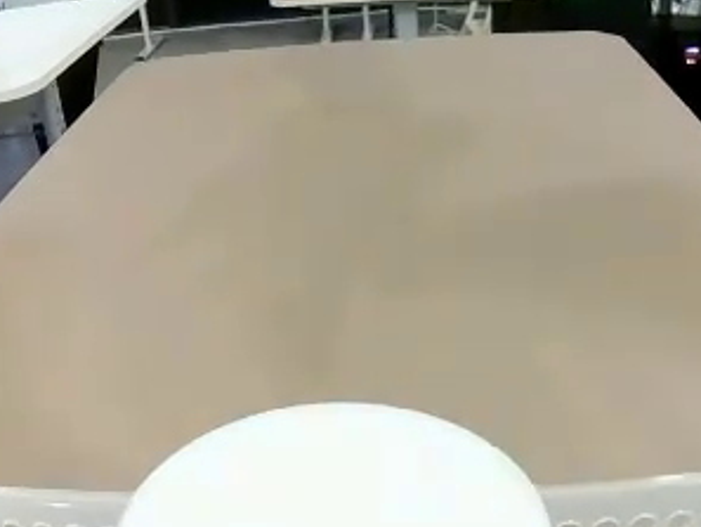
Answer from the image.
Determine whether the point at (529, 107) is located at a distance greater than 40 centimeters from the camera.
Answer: yep
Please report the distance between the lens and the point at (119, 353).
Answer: roughly 45.7 centimeters
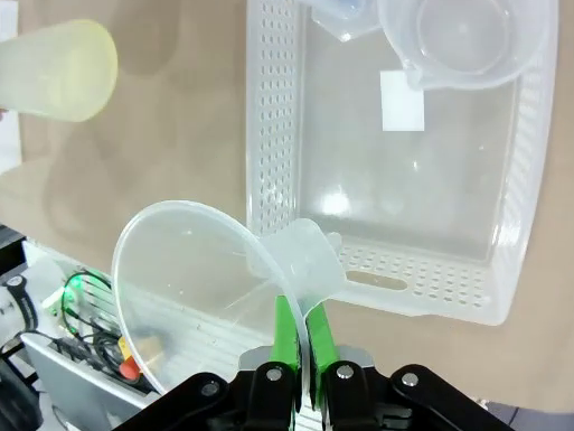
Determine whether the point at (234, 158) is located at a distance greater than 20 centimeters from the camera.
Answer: yep
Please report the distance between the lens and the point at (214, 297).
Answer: roughly 18.7 centimeters
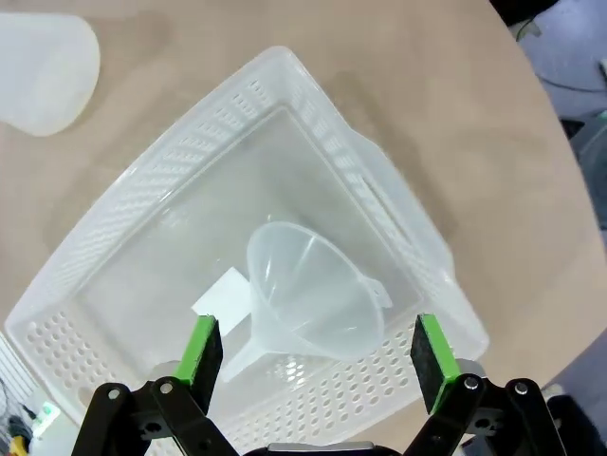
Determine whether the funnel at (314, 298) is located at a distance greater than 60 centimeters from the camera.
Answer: nope
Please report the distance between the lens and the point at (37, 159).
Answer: roughly 23.9 centimeters
